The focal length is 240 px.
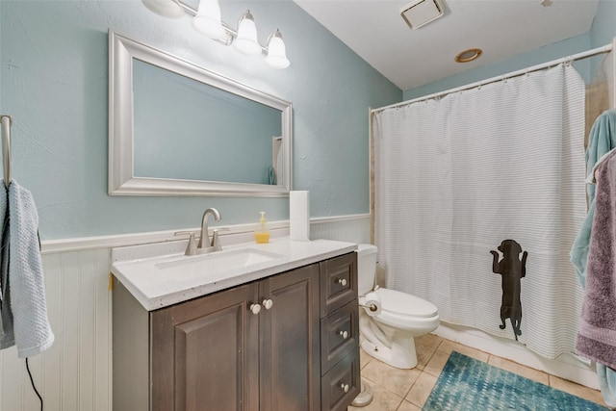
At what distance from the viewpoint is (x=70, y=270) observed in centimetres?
80

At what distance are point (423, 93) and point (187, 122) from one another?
252cm

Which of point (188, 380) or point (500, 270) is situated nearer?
point (188, 380)

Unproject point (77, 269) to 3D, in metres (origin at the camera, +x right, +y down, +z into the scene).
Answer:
(-0.77, 0.21, 0.81)

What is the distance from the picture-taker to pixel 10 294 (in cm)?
54

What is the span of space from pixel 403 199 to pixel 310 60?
1272 mm

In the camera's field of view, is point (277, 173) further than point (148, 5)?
Yes

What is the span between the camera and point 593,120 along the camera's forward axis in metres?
1.41

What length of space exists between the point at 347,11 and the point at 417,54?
0.81 meters

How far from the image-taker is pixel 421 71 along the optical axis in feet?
7.73

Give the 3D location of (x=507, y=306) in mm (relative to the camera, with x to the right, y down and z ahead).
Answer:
(1315, 666, 1595)

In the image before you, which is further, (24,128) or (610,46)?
(610,46)

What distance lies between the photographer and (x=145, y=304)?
0.58 m

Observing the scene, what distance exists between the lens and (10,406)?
707 mm

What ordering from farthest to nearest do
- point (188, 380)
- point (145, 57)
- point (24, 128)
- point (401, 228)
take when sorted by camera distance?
1. point (401, 228)
2. point (145, 57)
3. point (24, 128)
4. point (188, 380)

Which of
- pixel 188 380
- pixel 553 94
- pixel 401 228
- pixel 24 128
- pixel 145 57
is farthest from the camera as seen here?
pixel 401 228

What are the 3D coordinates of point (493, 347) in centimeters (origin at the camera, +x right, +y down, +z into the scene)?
(131, 101, 172)

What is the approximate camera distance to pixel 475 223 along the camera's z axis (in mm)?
1702

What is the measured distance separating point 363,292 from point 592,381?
1.35 metres

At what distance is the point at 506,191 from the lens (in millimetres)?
1582

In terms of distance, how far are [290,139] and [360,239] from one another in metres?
1.09

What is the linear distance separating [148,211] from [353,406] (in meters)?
1.40

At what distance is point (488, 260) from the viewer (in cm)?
166
